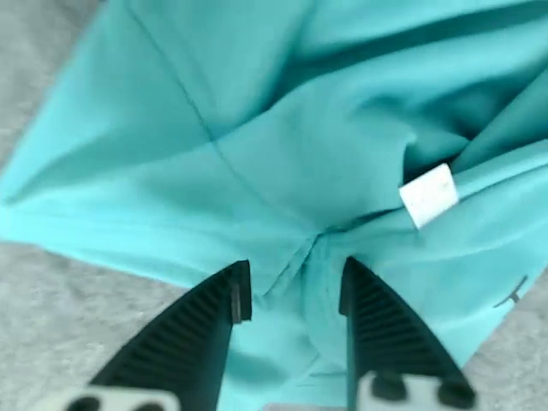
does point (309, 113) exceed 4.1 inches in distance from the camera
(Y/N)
Y.
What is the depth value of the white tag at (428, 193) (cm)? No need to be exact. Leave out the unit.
13
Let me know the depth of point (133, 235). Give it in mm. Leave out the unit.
155
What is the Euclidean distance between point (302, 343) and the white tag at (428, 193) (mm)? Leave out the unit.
80
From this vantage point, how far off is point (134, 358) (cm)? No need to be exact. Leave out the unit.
9
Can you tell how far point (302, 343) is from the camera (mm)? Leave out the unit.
163
